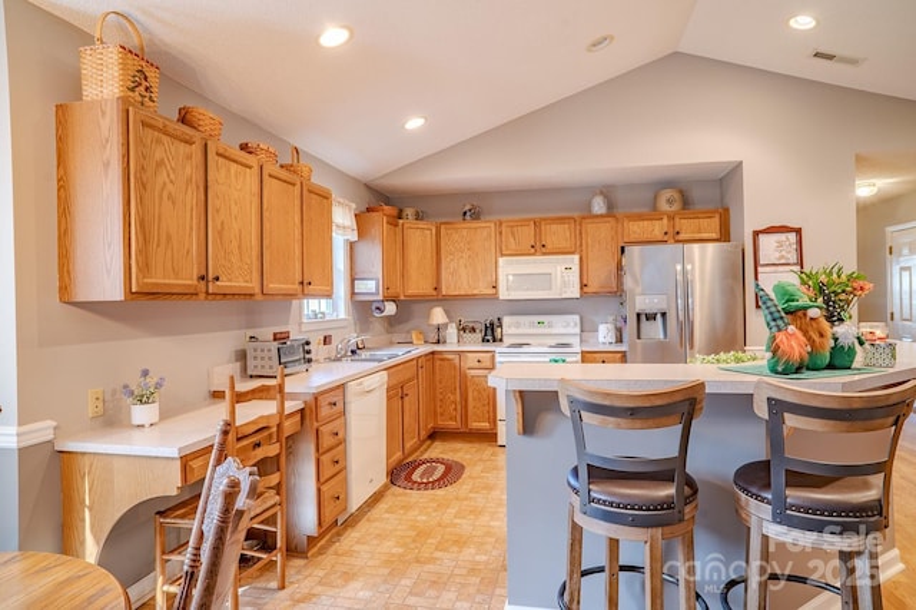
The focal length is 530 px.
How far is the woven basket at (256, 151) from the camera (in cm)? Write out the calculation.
Edge pixels: (239, 143), (278, 162)
Real size ≈ 23.4 cm
Apparent size = √((278 − 239)² + (162 − 143)²) = 43 px
Distance = focal length × real size / apparent size = 530 × 23.4 / 43 = 288.4 cm
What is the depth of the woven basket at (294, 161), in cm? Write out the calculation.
Edge pixels: (281, 163), (311, 179)
Real size ≈ 21.1 cm
Apparent size = √((311 − 281)² + (179 − 163)²) = 34 px
Distance = focal length × real size / apparent size = 530 × 21.1 / 34 = 328.9 cm
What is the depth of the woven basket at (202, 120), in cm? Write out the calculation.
Edge pixels: (178, 108), (222, 132)
Real size ≈ 23.1 cm
Apparent size = √((222 − 178)² + (132 − 108)²) = 50 px
Distance = focal length × real size / apparent size = 530 × 23.1 / 50 = 244.9 cm
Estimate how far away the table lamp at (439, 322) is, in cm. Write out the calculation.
Edge pixels: (430, 310), (442, 339)
Real size ≈ 32.2 cm
Apparent size = √((442 − 430)² + (339 − 310)²) = 31 px
Distance = focal length × real size / apparent size = 530 × 32.2 / 31 = 550.5 cm
